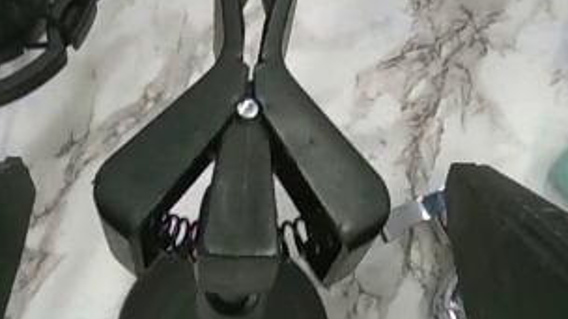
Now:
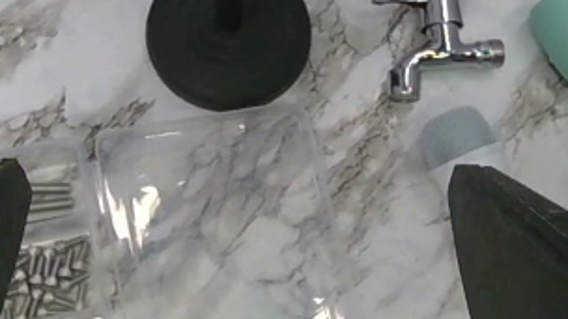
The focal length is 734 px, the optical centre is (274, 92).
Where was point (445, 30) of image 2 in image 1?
hidden
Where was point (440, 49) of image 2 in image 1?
hidden
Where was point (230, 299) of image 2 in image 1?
out of view
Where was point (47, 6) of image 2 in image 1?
out of view
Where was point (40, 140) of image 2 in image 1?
out of view
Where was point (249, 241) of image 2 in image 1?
out of view
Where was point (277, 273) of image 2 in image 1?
out of view
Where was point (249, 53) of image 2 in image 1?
out of view
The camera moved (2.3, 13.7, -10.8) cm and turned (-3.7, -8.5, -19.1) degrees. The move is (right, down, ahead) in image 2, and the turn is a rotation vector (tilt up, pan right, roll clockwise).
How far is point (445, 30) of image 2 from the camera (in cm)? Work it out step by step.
Same point in image 1: hidden, so can't triangulate
Estimated depth ≈ 48.8 cm
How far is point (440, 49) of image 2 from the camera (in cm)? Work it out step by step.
Same point in image 1: hidden, so can't triangulate
Estimated depth ≈ 48.5 cm
